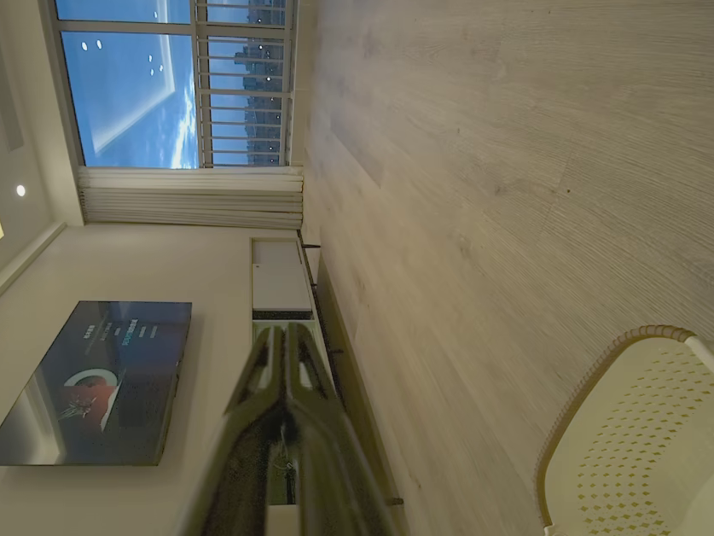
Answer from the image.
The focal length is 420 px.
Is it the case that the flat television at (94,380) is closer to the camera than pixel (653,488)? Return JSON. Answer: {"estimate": false}
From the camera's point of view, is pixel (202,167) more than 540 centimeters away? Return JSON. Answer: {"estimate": false}
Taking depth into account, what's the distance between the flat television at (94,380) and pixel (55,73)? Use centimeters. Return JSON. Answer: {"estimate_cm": 306}
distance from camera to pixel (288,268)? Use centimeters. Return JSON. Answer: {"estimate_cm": 260}
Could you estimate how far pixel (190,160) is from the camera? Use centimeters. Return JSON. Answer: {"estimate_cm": 411}
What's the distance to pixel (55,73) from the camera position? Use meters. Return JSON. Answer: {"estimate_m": 3.39}
